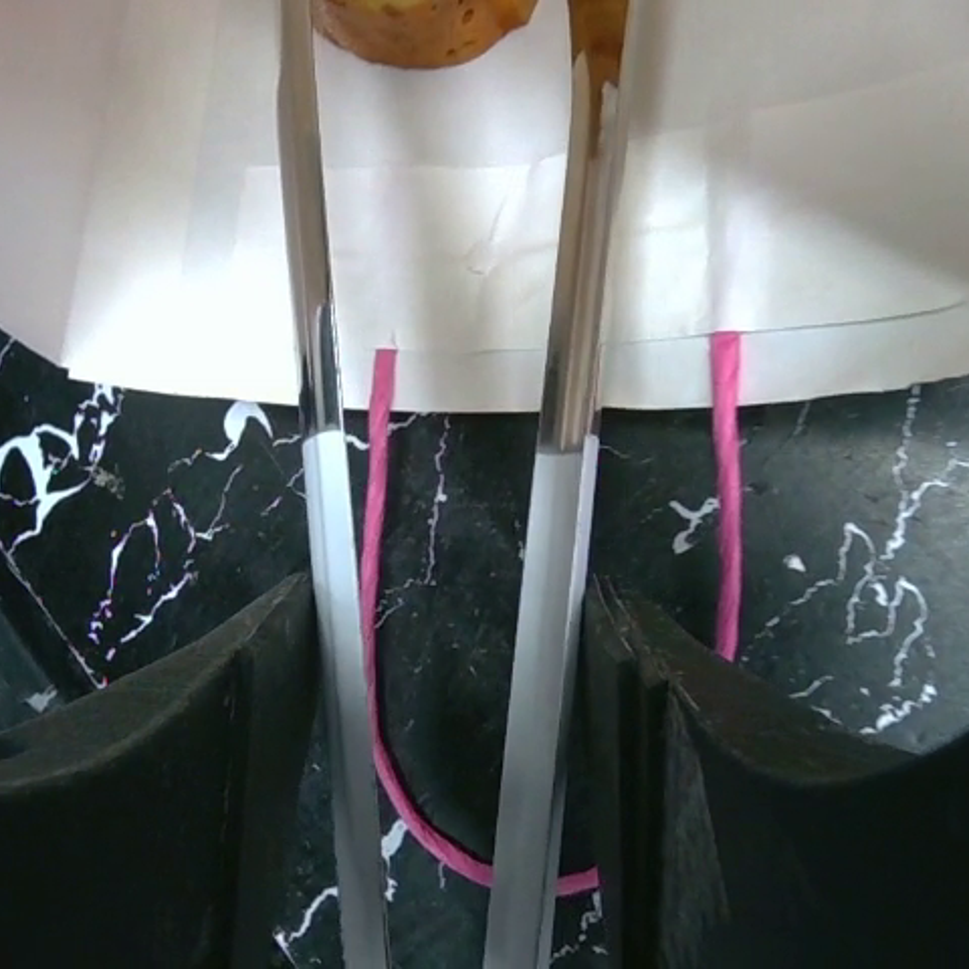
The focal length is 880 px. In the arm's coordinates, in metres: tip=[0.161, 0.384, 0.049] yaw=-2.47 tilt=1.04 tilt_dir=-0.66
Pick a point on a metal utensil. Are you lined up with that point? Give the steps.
Metal utensil: at (344, 715)
Spot straight below the gripper: (513, 594)
Error right in the picture: about -0.016 m
Error up in the picture: about -0.020 m
Picture right, in the arm's axes = (cos(yaw), sin(yaw)) = (cos(-2.47), sin(-2.47)) = (-0.783, -0.622)
Picture up, in the arm's axes = (-sin(yaw), cos(yaw)) = (0.622, -0.783)
Move = error right * picture right + error up * picture up = -0.016 * (-0.783, -0.622) + (-0.020) * (0.622, -0.783) = (0.000, 0.026) m
New position = tip + move = (0.161, 0.384) + (0.000, 0.026) = (0.161, 0.410) m
Length of the move = sqrt(0.000^2 + 0.026^2) = 0.026 m
Lined up (within 0.02 m)? 0.026 >= 0.02, so no
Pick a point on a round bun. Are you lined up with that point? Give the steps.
Round bun: at (441, 41)
Spot straight below the gripper: (513, 594)
Error right in the picture: about -0.009 m
Error up in the picture: about 0.113 m
Picture right, in the arm's axes = (cos(yaw), sin(yaw)) = (cos(-2.47), sin(-2.47)) = (-0.783, -0.622)
Picture up, in the arm's axes = (-sin(yaw), cos(yaw)) = (0.622, -0.783)
Move = error right * picture right + error up * picture up = -0.009 * (-0.783, -0.622) + 0.113 * (0.622, -0.783) = (0.077, -0.083) m
New position = tip + move = (0.161, 0.384) + (0.077, -0.083) = (0.238, 0.301) m
Length of the move = sqrt(0.077^2 + (-0.083)^2) = 0.113 m
Lined up (within 0.02 m)? 0.113 >= 0.02, so no
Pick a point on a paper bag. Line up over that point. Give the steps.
Paper bag: at (939, 176)
Spot straight below the gripper: (513, 594)
Error right in the picture: about 0.083 m
Error up in the picture: about 0.072 m
Picture right, in the arm's axes = (cos(yaw), sin(yaw)) = (cos(-2.47), sin(-2.47)) = (-0.783, -0.622)
Picture up, in the arm's axes = (-sin(yaw), cos(yaw)) = (0.622, -0.783)
Move = error right * picture right + error up * picture up = 0.083 * (-0.783, -0.622) + 0.072 * (0.622, -0.783) = (-0.020, -0.108) m
New position = tip + move = (0.161, 0.384) + (-0.020, -0.108) = (0.141, 0.276) m
Length of the move = sqrt((-0.020)^2 + (-0.108)^2) = 0.110 m
Lined up before the move (within 0.02 m)? 0.110 >= 0.02, so no
